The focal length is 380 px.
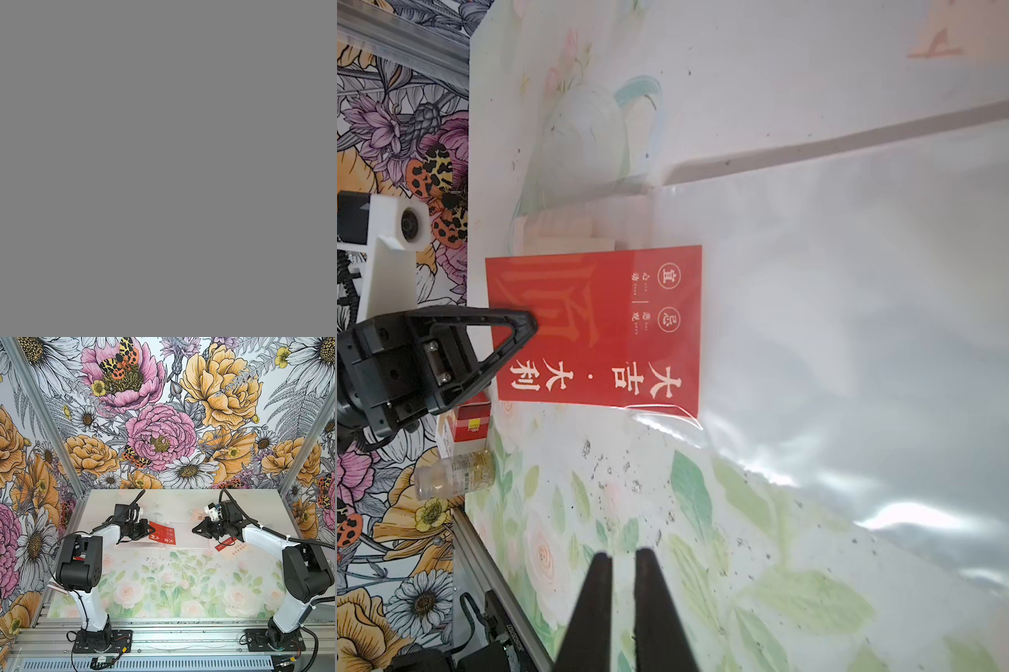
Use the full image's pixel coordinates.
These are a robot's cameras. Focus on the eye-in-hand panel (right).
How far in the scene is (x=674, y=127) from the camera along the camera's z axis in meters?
0.25

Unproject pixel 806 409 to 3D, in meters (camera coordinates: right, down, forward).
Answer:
(0.061, 0.032, 0.185)

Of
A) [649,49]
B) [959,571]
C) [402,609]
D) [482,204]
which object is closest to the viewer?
[959,571]

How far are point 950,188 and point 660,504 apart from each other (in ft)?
0.74

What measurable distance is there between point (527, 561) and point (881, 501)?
421mm

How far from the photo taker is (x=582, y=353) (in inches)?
9.57

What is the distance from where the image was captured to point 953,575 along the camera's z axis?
15.6 centimetres

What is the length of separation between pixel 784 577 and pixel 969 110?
20.5 centimetres

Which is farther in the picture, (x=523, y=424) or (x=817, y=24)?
(x=523, y=424)

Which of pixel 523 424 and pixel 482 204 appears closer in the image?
pixel 523 424

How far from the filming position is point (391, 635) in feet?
1.93

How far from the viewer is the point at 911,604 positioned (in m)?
0.17

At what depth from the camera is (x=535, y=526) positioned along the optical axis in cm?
40.9

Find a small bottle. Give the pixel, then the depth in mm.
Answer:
(454,474), 456 mm

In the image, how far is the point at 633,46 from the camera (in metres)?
0.28

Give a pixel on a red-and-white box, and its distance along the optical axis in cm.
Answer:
[471,426], 49.2 cm

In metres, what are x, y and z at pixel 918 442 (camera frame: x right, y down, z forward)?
(0.092, 0.038, 0.158)

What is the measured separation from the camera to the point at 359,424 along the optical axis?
23.6 centimetres

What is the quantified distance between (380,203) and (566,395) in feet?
0.56
